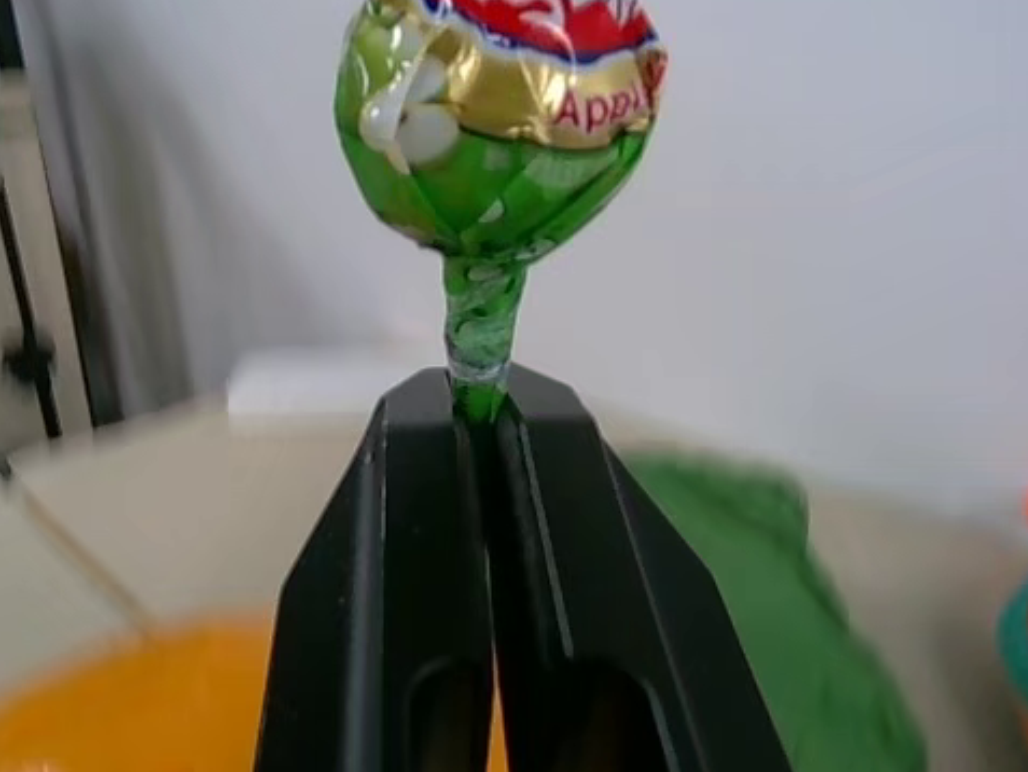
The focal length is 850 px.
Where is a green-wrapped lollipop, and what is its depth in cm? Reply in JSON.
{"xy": [496, 89], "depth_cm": 7.1}
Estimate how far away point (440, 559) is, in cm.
6.3
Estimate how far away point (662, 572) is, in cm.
6.5
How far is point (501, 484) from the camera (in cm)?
7.4
